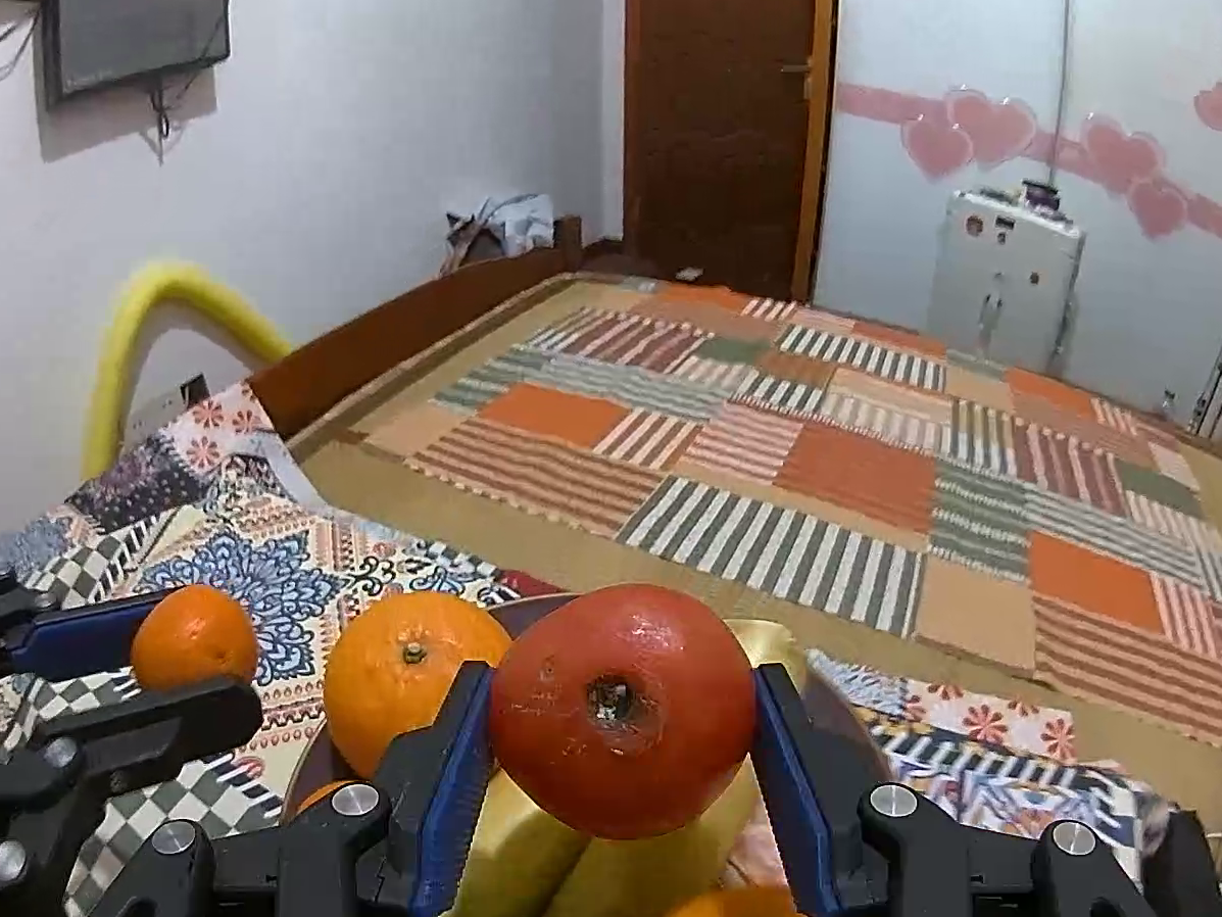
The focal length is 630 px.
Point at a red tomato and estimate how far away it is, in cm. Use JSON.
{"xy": [622, 718], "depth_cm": 9.4}
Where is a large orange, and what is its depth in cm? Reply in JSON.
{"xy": [394, 663], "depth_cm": 16.8}
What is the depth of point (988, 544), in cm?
59.4
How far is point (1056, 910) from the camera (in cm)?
5.0
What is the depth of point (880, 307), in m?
1.794
